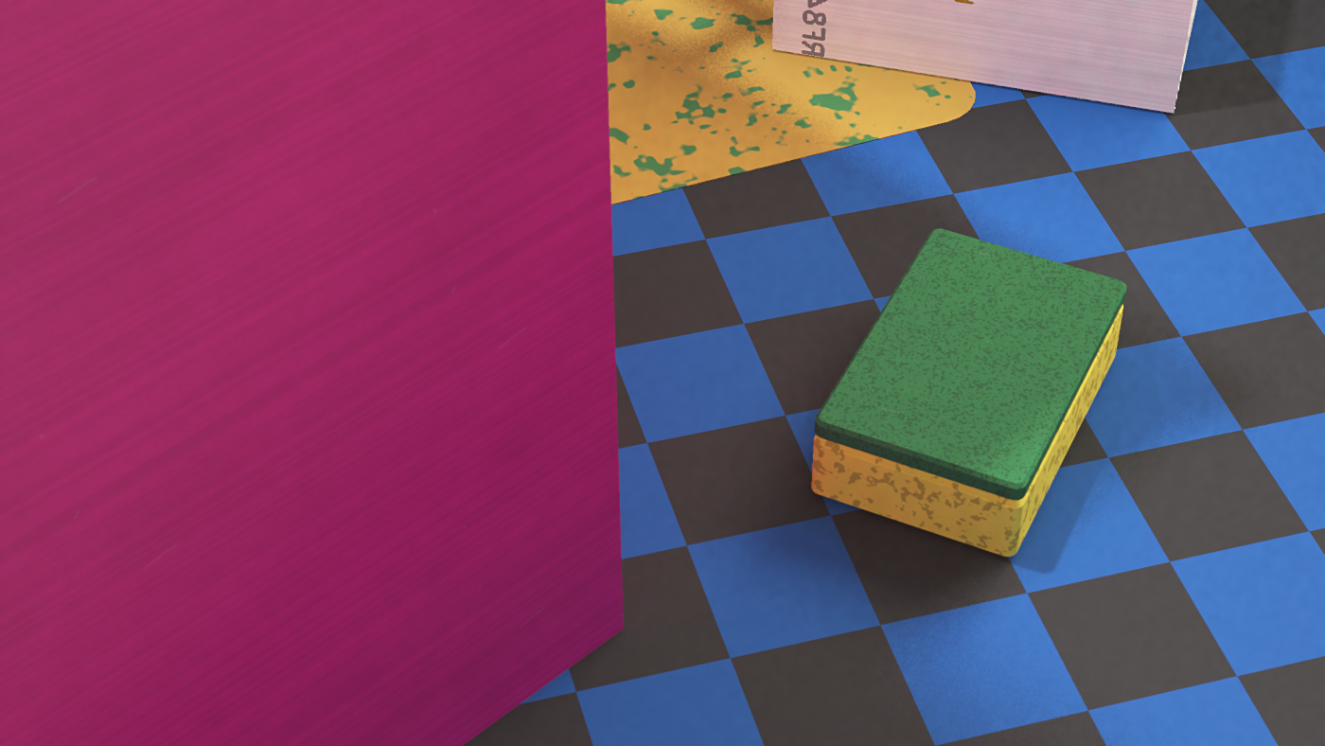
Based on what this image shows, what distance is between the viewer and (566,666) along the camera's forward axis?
57.1 centimetres

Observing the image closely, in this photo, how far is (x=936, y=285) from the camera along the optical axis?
24.97 inches

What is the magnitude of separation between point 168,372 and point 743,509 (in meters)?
0.224

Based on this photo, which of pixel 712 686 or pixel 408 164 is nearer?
pixel 408 164

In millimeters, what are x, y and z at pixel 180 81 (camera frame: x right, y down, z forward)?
(-80, -48, 387)

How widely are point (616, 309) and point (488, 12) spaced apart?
24.3cm

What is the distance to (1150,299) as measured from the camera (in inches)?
26.43

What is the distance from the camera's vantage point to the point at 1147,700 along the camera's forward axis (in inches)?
22.21

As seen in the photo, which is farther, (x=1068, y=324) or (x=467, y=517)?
(x=1068, y=324)

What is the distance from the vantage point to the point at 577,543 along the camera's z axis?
0.547m

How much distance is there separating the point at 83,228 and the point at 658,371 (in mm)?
280

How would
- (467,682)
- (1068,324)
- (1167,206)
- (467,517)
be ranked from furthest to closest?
(1167,206) → (1068,324) → (467,682) → (467,517)

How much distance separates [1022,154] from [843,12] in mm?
75

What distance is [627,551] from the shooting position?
0.601 m

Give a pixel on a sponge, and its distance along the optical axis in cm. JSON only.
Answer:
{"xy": [968, 391], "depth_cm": 60.4}

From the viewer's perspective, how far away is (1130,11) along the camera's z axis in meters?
0.714

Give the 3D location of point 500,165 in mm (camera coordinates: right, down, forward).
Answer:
(-32, -41, 457)

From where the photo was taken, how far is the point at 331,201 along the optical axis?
1.403ft
